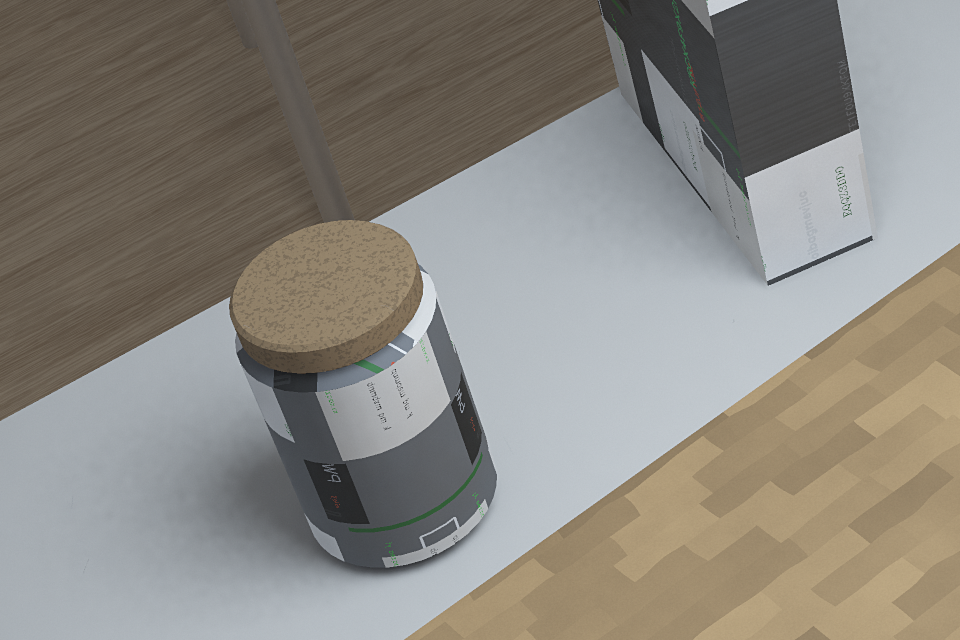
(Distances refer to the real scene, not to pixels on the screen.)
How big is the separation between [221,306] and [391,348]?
24.2 cm

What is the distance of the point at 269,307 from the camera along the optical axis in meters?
0.896

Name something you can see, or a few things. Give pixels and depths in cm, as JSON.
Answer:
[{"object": "jar", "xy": [363, 393], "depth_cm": 88.6}]

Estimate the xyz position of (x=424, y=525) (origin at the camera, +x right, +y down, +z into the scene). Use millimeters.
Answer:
(-22, 83, 936)

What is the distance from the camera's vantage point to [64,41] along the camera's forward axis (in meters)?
2.568

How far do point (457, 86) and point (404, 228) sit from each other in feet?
3.993

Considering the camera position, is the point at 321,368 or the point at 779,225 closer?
the point at 321,368

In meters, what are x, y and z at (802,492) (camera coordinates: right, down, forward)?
(0.129, 0.069, 0.932)

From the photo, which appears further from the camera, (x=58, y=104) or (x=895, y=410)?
(x=58, y=104)

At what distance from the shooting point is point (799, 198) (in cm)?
100.3

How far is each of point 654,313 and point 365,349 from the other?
0.643 feet

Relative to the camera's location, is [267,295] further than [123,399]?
No

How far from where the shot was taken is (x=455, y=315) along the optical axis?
1064 mm

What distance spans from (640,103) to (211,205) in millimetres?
1202

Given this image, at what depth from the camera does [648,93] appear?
1097 millimetres

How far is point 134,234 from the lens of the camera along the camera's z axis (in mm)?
2271

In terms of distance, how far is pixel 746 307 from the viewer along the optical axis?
1021mm

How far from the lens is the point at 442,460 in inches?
36.40
